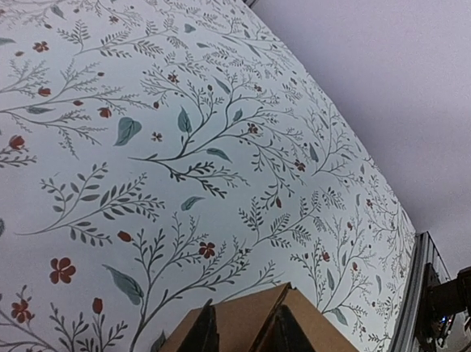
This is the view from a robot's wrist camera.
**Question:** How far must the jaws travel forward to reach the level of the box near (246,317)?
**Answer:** 0.8 cm.

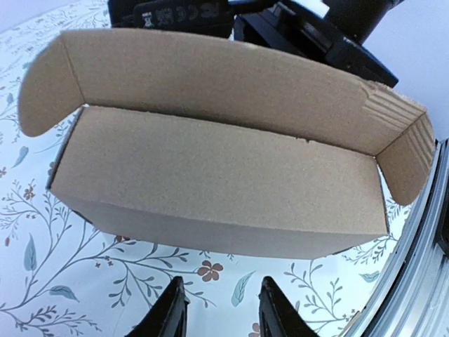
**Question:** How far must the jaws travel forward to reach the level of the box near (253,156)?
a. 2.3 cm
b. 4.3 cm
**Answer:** b

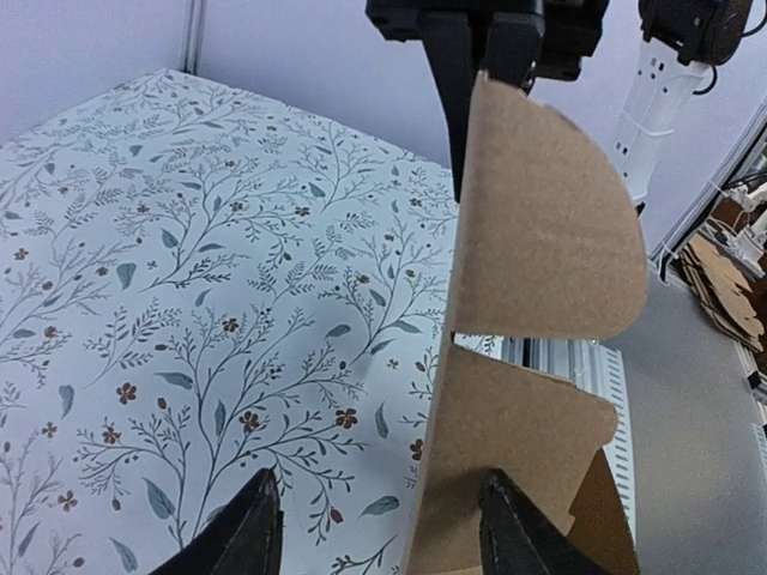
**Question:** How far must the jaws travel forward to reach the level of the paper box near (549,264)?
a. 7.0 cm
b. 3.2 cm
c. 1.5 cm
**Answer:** c

